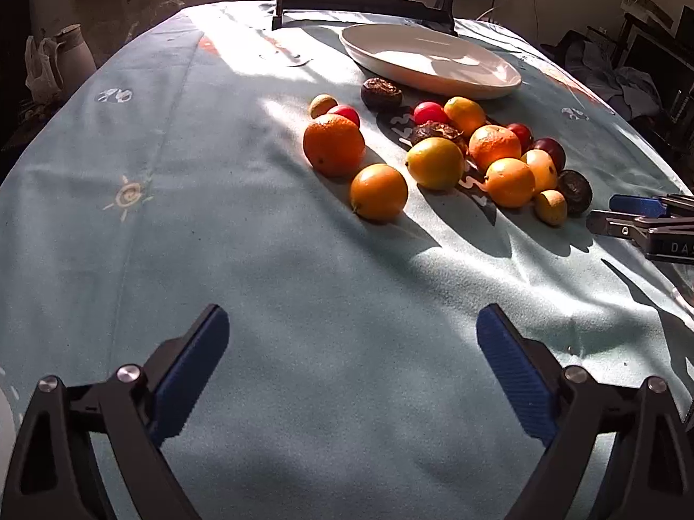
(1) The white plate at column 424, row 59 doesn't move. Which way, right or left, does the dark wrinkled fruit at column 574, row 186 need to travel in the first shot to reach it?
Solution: left
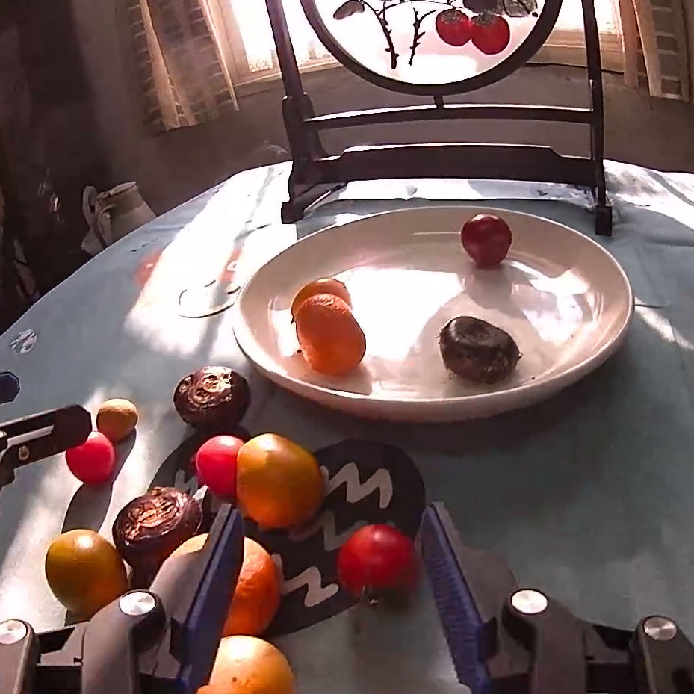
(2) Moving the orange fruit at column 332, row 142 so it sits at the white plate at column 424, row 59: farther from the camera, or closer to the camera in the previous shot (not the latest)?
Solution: farther
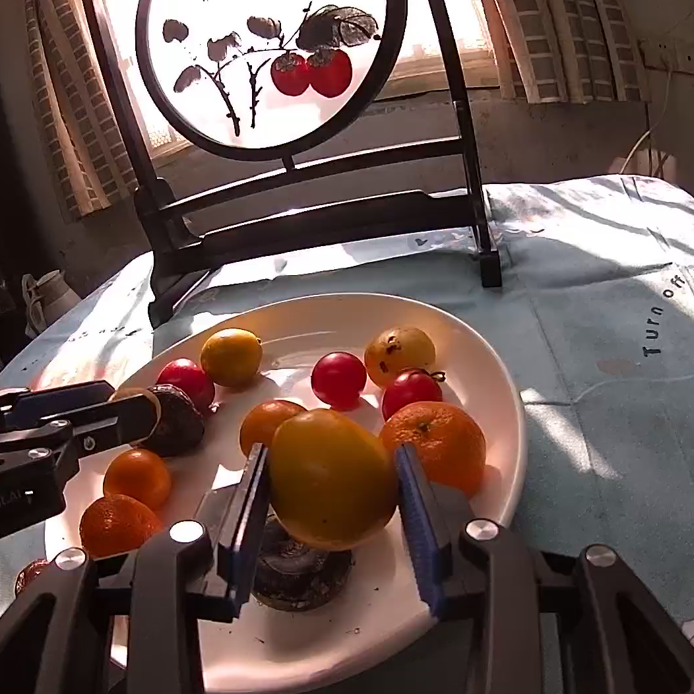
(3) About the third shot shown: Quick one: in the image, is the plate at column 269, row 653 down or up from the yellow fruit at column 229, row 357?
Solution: down
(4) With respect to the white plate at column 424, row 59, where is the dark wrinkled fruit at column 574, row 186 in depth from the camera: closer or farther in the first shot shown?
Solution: closer
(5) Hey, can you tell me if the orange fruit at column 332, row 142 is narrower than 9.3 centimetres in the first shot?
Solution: yep
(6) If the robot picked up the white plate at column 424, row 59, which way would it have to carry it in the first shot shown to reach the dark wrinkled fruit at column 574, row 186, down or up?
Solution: down
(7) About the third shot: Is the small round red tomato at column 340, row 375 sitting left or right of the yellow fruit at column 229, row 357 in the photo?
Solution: right
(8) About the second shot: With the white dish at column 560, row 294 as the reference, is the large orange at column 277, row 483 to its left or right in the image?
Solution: left
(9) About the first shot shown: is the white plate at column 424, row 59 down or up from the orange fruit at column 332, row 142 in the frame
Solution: up
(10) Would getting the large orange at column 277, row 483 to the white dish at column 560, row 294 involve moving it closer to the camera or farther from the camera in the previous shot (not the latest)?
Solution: farther
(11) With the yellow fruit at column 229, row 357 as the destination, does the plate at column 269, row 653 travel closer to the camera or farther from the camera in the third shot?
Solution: farther
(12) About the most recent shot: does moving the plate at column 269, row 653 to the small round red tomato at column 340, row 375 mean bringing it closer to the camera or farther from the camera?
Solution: farther
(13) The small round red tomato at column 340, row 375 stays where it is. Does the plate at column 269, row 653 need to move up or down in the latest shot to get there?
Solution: up
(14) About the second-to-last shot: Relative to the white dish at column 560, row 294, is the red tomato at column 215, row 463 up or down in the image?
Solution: down
